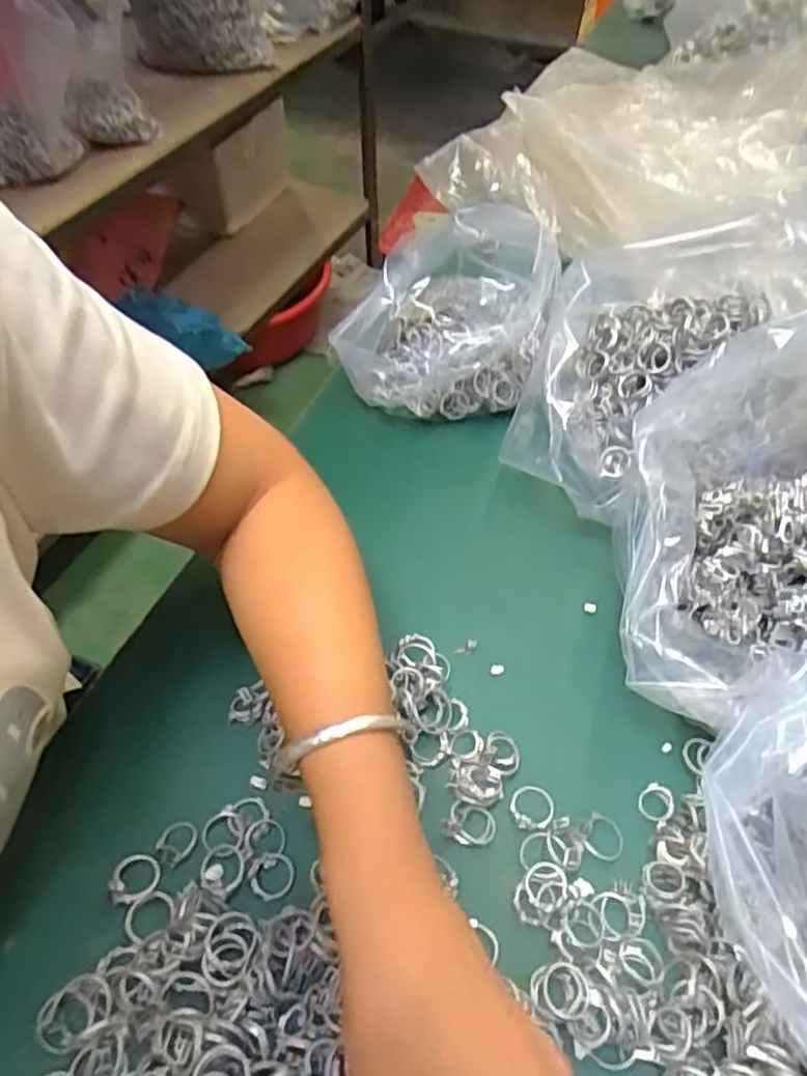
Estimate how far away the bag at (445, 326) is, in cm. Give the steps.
Opposite edges: (330, 333), (544, 332)
Actual span ~ 15.2 cm
Span in pixels = sqrt((544 - 330)**2 + (333 - 332)**2) = 214 px
Focal length ~ 710 px
Depth = focal length * actual span / span in pixels = 710 * 15.2 / 214 = 50.4 cm
